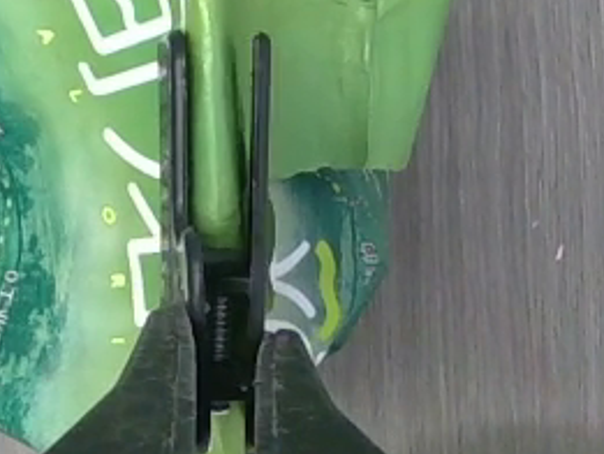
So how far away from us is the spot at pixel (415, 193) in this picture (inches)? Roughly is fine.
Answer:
14 in
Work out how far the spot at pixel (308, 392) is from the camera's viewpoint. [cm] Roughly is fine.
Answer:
11 cm
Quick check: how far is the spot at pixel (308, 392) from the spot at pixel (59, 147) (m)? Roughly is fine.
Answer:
0.11 m
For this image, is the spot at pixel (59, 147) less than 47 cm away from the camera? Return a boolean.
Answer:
true
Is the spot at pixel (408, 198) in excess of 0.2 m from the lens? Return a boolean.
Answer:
true
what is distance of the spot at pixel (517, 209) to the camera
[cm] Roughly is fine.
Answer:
35 cm
